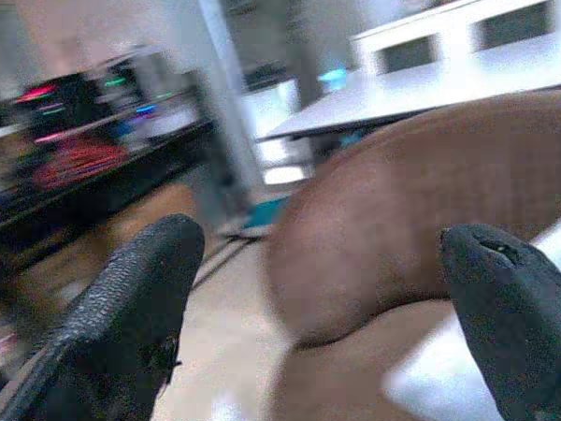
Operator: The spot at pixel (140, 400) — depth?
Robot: It's roughly 7.2 centimetres from the lens.
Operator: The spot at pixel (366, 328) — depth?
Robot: It's roughly 78.0 centimetres from the lens.
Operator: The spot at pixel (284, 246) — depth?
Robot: It's roughly 74.9 centimetres from the lens.
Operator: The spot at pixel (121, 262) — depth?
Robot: It's roughly 7.5 centimetres from the lens.
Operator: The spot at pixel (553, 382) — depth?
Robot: It's roughly 6.1 centimetres from the lens.
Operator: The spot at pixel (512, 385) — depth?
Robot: It's roughly 7.1 centimetres from the lens.
